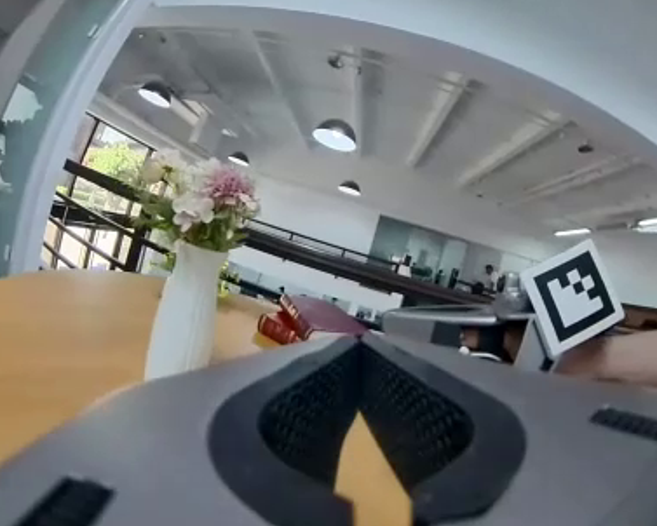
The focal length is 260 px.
Quick check: how far is the spot at pixel (389, 227) from the spot at pixel (354, 270) (mm)? In the real scene, the spot at pixel (389, 227) and the spot at pixel (354, 270) are separated by 5162 millimetres, point to point.
How much distance separates the camera from the spot at pixel (344, 291) (mm)? The spot at pixel (344, 291) has a depth from the camera of 6292 millimetres.
Find the distance between the spot at pixel (276, 86) and the camera. (Unit: mm) The camera sees the spot at pixel (276, 86) at a depth of 3760 millimetres.
